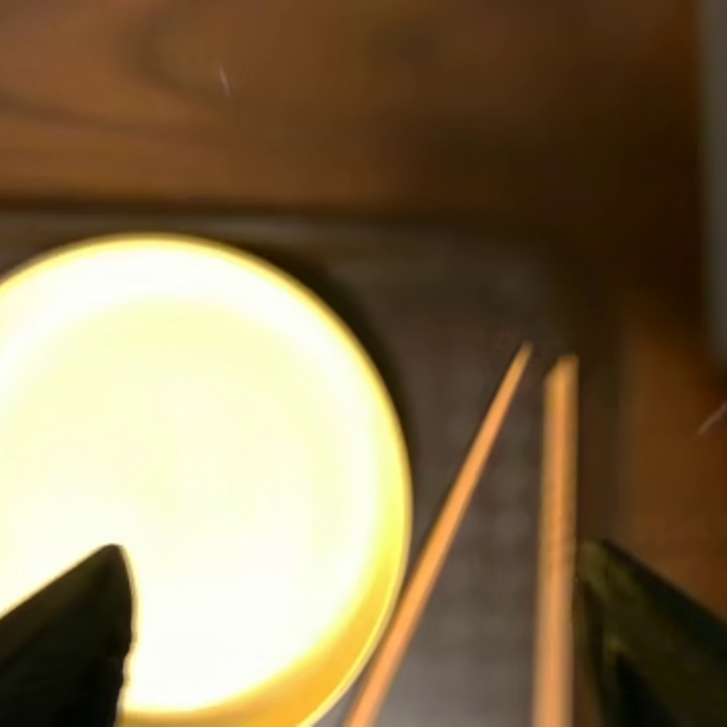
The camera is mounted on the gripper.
| required lateral move for the chopstick at (x=414, y=594) | right |
| the yellow plate at (x=150, y=412) sideways distance from gripper (centimetres) | left 7 |
| gripper advance to level with the chopstick at (x=414, y=594) (centimetres) | 11 |
